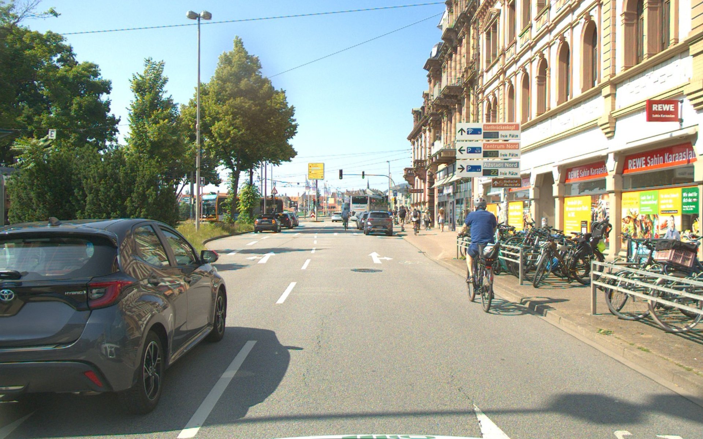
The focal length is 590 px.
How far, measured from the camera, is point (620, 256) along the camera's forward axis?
844 centimetres

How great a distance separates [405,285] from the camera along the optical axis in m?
12.2

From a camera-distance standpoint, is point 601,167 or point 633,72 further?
point 601,167

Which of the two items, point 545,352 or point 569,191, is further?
point 569,191

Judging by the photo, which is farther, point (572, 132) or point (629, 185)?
point (572, 132)

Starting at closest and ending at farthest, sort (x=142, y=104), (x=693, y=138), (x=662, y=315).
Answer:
1. (x=662, y=315)
2. (x=693, y=138)
3. (x=142, y=104)

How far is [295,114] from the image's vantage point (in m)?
45.2

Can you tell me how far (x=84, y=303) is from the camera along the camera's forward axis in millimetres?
3864

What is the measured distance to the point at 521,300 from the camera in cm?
1061

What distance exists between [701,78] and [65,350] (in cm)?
1414

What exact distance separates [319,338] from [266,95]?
37517mm

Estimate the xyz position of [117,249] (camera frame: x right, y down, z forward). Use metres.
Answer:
(-1.80, 0.24, 4.43)

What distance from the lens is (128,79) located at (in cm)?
2260

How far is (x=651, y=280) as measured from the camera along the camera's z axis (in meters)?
7.66

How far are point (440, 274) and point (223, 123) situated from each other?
29440mm

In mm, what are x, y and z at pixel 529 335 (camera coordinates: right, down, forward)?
(2197, 1446, 7511)

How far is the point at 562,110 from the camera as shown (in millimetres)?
22247

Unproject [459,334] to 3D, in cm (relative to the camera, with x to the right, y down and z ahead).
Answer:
(129, 142, 744)

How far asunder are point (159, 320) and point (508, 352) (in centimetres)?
374

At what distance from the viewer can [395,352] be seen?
251 inches

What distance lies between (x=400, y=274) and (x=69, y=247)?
11.1 m

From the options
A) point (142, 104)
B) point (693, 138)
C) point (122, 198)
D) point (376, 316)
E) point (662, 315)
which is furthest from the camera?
point (142, 104)

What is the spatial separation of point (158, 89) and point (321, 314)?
17.0 metres
